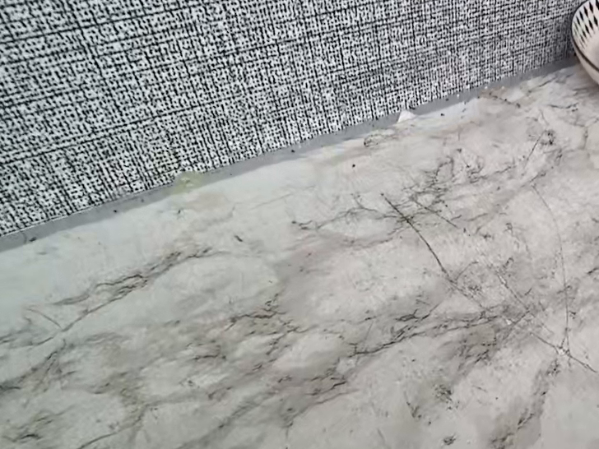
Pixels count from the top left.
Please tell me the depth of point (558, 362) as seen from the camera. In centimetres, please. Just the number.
32.4
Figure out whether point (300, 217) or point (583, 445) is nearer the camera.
point (583, 445)
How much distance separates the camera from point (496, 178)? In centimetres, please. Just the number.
45.0
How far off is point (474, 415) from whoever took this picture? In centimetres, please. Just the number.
31.2
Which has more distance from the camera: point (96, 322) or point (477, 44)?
point (477, 44)
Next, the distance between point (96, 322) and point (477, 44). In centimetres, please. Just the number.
40.5
